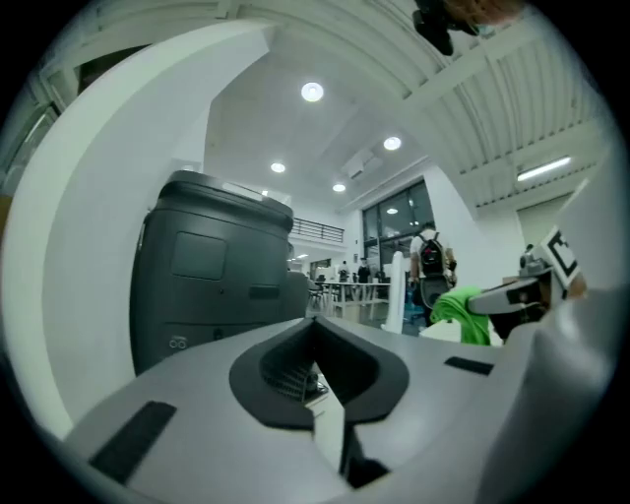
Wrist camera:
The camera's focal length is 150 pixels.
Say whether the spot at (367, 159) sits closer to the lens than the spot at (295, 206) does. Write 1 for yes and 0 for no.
1
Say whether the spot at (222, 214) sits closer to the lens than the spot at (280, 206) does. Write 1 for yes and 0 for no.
1
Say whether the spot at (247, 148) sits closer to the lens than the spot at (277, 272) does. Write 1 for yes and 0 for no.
0
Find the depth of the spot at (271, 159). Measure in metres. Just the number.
4.69
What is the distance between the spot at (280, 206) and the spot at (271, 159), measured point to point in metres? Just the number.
5.28
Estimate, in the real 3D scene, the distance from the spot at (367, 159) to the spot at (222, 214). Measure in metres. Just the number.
5.34
